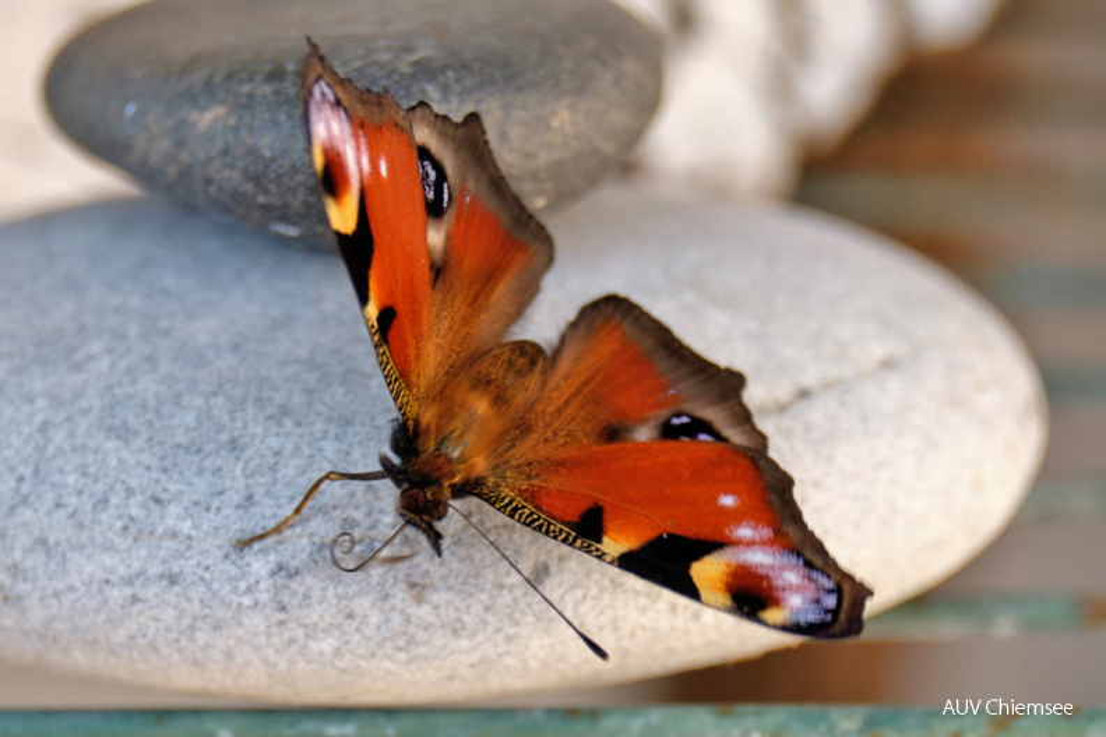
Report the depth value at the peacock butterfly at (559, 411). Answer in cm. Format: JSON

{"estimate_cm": 10.7}

